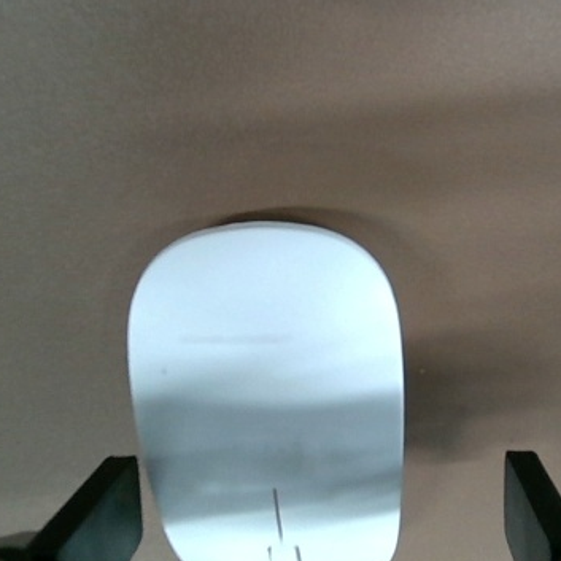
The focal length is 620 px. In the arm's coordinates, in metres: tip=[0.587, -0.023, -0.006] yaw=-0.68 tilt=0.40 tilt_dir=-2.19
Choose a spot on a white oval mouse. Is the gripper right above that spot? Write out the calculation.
White oval mouse: at (267, 394)
Spot straight below the gripper: (325, 465)
Error right in the image ≈ -0.010 m
Error up in the image ≈ 0.038 m
Image right, in the arm's axes = (cos(yaw), sin(yaw)) = (cos(-0.68), sin(-0.68)) = (0.778, -0.629)
Image up, in the arm's axes = (-sin(yaw), cos(yaw)) = (0.629, 0.778)
Move = error right * image right + error up * image up = -0.010 * (0.778, -0.629) + 0.038 * (0.629, 0.778) = (0.016, 0.036) m
Goal = tip + move = (0.587, -0.023) + (0.016, 0.036) = (0.603, 0.013) m
Length of the move = sqrt(0.016^2 + 0.036^2) = 0.039 m
Lined up (within 0.02 m)? 0.039 >= 0.02, so no
